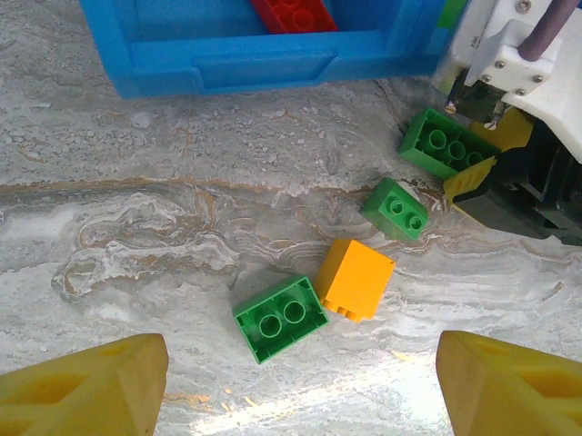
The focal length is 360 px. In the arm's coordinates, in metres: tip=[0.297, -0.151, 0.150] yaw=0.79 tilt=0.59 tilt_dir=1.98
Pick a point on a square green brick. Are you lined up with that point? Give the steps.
Square green brick: at (280, 317)
Spot straight below the gripper: (251, 296)
Offset right in the picture ≈ 0.019 m
Offset up in the picture ≈ -0.014 m
Picture right, in the arm's axes = (cos(yaw), sin(yaw)) = (cos(0.79), sin(0.79)) = (0.704, 0.710)
Picture up, in the arm's axes = (-sin(yaw), cos(yaw)) = (-0.710, 0.704)
Move = offset right × picture right + offset up × picture up = 0.019 × (0.704, 0.710) + (-0.014) × (-0.710, 0.704) = (0.023, 0.004) m
New position = tip + move = (0.297, -0.151) + (0.023, 0.004) = (0.320, -0.147) m
Length of the move = √(0.023² + 0.004²) = 0.023 m
Lined up (within 0.02 m)? 0.023 ≥ 0.02, so no
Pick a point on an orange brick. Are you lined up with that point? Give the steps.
Orange brick: at (355, 278)
Spot straight below the gripper: (251, 296)
Offset right in the picture ≈ 0.058 m
Offset up in the picture ≈ 0.011 m
Picture right, in the arm's axes = (cos(yaw), sin(yaw)) = (cos(0.79), sin(0.79)) = (0.704, 0.710)
Picture up, in the arm's axes = (-sin(yaw), cos(yaw)) = (-0.710, 0.704)
Move = offset right × picture right + offset up × picture up = 0.058 × (0.704, 0.710) + 0.011 × (-0.710, 0.704) = (0.033, 0.049) m
New position = tip + move = (0.297, -0.151) + (0.033, 0.049) = (0.330, -0.102) m
Length of the move = √(0.033² + 0.049²) = 0.059 m
Lined up (within 0.02 m)? 0.059 ≥ 0.02, so no
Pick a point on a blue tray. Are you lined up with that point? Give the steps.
Blue tray: at (245, 68)
Spot straight below the gripper: (251, 296)
Offset right in the picture ≈ -0.007 m
Offset up in the picture ≈ 0.121 m
Picture right, in the arm's axes = (cos(yaw), sin(yaw)) = (cos(0.79), sin(0.79)) = (0.704, 0.710)
Picture up, in the arm's axes = (-sin(yaw), cos(yaw)) = (-0.710, 0.704)
Move = offset right × picture right + offset up × picture up = -0.007 × (0.704, 0.710) + 0.121 × (-0.710, 0.704) = (-0.091, 0.080) m
New position = tip + move = (0.297, -0.151) + (-0.091, 0.080) = (0.206, -0.071) m
Length of the move = √((-0.091)² + 0.080²) = 0.121 m
Lined up (within 0.02 m)? 0.121 ≥ 0.02, so no
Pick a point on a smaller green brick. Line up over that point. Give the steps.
Smaller green brick: at (395, 208)
Spot straight below the gripper: (251, 296)
Offset right in the picture ≈ 0.086 m
Offset up in the picture ≈ 0.053 m
Picture right, in the arm's axes = (cos(yaw), sin(yaw)) = (cos(0.79), sin(0.79)) = (0.704, 0.710)
Picture up, in the arm's axes = (-sin(yaw), cos(yaw)) = (-0.710, 0.704)
Move = offset right × picture right + offset up × picture up = 0.086 × (0.704, 0.710) + 0.053 × (-0.710, 0.704) = (0.023, 0.098) m
New position = tip + move = (0.297, -0.151) + (0.023, 0.098) = (0.320, -0.053) m
Length of the move = √(0.023² + 0.098²) = 0.101 m
Lined up already (within 0.02 m)? 0.101 ≥ 0.02, so no
